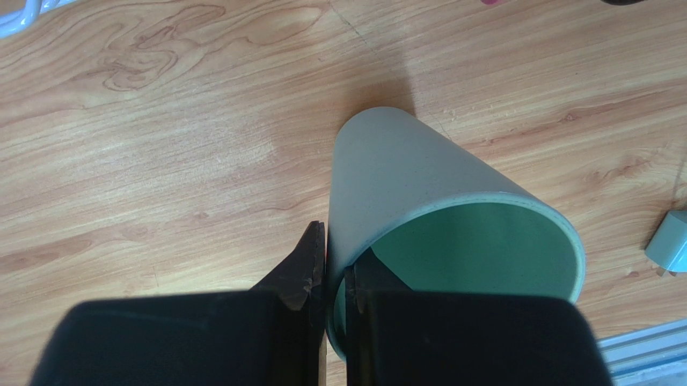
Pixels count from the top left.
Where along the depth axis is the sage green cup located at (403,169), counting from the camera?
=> About 12.0 centimetres.
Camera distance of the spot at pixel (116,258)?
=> About 25.4 centimetres.
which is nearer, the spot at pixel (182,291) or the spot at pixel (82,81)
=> The spot at pixel (82,81).
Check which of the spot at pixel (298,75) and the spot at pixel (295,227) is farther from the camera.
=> The spot at pixel (295,227).
